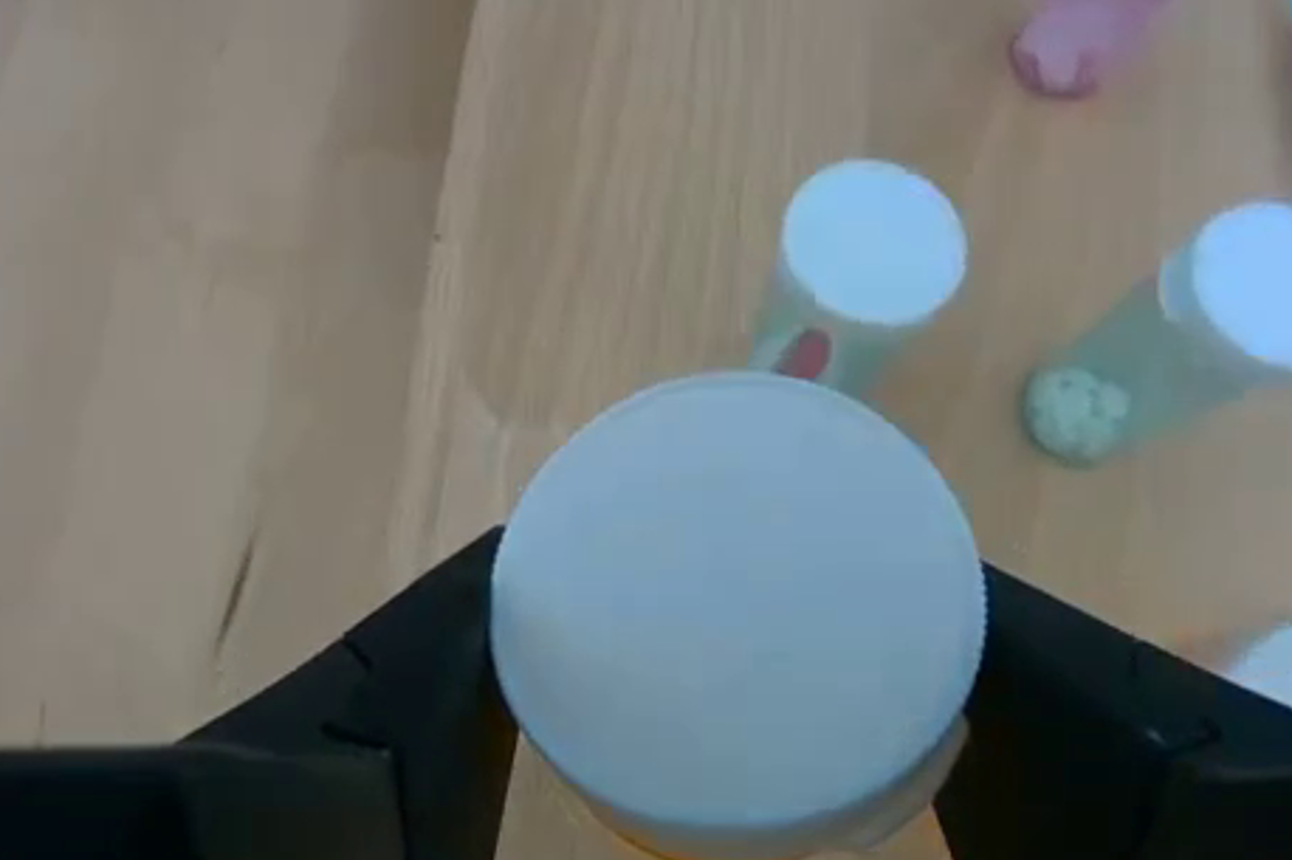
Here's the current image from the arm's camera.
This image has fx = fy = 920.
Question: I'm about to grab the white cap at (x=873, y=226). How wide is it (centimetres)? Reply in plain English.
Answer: A gripper closing on the white cap at (x=873, y=226) needs an opening of about 2.6 cm.

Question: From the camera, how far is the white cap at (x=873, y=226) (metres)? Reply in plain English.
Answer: Relative to the camera, the white cap at (x=873, y=226) sits at a depth of 0.130 m.

